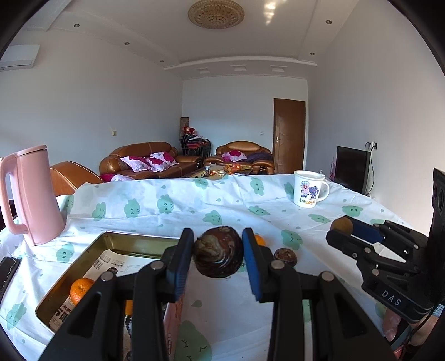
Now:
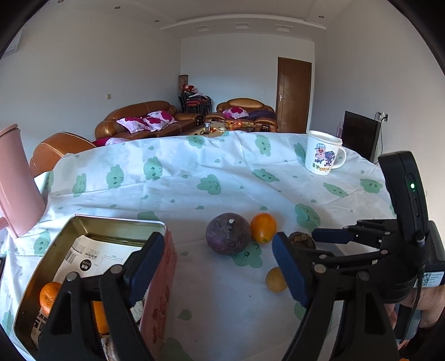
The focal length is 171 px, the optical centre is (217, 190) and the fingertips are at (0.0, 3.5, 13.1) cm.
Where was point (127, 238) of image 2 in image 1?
[149, 253]
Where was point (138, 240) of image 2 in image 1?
[158, 255]
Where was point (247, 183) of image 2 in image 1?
[243, 217]
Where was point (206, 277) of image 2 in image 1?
[212, 279]
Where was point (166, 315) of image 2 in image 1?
[182, 304]
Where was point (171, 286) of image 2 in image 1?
[185, 285]
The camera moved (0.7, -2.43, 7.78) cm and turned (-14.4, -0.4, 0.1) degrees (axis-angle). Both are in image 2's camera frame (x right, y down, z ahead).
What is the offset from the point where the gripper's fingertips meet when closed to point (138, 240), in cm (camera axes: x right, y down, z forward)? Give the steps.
Match in image 1: (158, 255)
Lens distortion: too large to triangulate
Depth by eye ≈ 19.3 cm
Right of the camera ≈ -10.1 cm
Down from the camera ≈ 6.4 cm
Offset = (right, down, depth) - fingertips = (-10.1, 6.4, 19.3) - (0.0, 3.5, 13.1) = (-10.1, 2.9, 6.2) cm
Between the fingers? no
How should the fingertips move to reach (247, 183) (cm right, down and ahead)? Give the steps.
Match in image 1: (243, 217)
Lens distortion: too large to triangulate
Depth by eye ≈ 31.8 cm
Right of the camera ≈ 5.7 cm
Down from the camera ≈ -1.2 cm
Offset = (right, down, depth) - fingertips = (5.7, -1.2, 31.8) - (0.0, 3.5, 13.1) = (5.7, -4.7, 18.7) cm
Between the fingers? no
